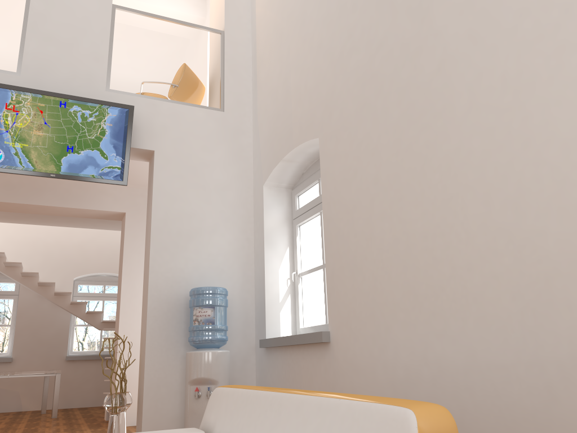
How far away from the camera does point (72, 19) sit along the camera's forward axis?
211 inches

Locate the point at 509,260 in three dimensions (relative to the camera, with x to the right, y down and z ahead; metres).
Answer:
(1.03, 0.20, 2.34)

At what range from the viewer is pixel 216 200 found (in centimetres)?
548

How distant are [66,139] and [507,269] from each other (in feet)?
13.7

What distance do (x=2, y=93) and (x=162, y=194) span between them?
5.64ft

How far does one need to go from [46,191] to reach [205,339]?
12.9 feet

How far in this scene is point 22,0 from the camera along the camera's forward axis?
205 inches

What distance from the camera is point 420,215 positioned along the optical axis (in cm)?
296

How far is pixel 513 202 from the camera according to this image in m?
2.35

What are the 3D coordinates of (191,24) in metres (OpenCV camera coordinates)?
(-1.15, -2.29, 5.96)

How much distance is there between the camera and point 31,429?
6763 millimetres

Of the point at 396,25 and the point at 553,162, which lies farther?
the point at 396,25

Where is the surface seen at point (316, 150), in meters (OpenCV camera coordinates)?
(0.27, -0.63, 4.80)

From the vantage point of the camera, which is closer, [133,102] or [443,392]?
[443,392]

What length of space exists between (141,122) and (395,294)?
138 inches

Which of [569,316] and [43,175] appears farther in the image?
[43,175]

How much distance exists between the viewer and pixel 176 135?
5495 millimetres

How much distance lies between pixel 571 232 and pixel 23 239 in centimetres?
1069

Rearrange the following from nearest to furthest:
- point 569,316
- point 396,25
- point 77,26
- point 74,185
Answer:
point 569,316 → point 396,25 → point 77,26 → point 74,185

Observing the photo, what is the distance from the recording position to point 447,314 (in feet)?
8.80

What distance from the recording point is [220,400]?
293cm

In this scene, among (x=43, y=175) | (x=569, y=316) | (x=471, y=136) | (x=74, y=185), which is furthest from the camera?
(x=74, y=185)

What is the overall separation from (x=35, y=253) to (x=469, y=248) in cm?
1002
